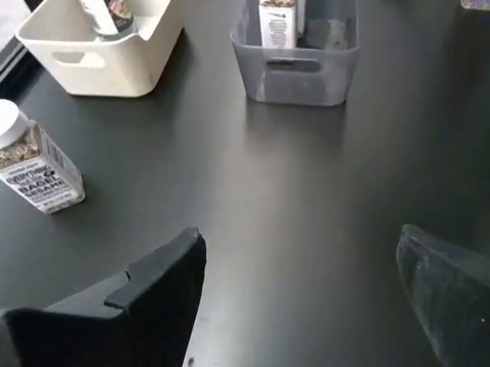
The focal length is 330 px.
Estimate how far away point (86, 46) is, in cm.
34.6
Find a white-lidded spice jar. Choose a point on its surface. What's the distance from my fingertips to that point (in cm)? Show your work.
Where the fingertips would meet: at (301, 244), depth ≈ 11.0 cm
White-lidded spice jar: at (23, 158), depth ≈ 27.1 cm
Ahead = object depth − fingertip depth = 27.1 − 11.0 = 16.1 cm
Right of the fingertips ≈ -21.4 cm
Down from the fingertips ≈ -4.2 cm
Total distance = √(ahead² + right² + down²) = √(16.1² + (-21.4)² + (-4.2)²) = 27.1 cm
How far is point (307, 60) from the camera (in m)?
0.334
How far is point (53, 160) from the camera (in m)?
0.291
